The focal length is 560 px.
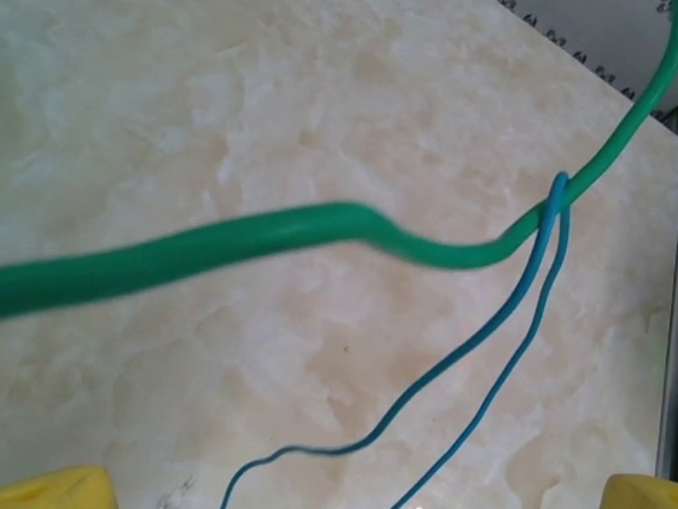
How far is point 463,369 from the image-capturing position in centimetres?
27.4

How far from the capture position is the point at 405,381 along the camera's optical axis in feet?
0.850

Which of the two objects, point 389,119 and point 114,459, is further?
point 389,119

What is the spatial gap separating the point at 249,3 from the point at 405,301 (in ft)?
0.671

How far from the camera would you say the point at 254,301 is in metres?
0.251

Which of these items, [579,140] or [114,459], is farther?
[579,140]

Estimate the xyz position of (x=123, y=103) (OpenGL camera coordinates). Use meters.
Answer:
(-0.104, 0.072, -0.277)

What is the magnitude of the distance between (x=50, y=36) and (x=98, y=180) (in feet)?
0.278

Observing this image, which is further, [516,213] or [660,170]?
[660,170]

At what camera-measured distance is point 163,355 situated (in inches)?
8.83

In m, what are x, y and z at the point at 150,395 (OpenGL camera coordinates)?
(-0.073, -0.055, -0.215)

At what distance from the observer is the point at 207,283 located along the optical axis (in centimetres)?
24.7

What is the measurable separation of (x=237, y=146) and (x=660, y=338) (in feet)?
0.916

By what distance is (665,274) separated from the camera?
375 millimetres

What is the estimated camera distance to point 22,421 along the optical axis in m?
0.195

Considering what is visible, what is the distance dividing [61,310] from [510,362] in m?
0.209

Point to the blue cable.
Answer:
[549,216]

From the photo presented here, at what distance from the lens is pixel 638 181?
416 mm
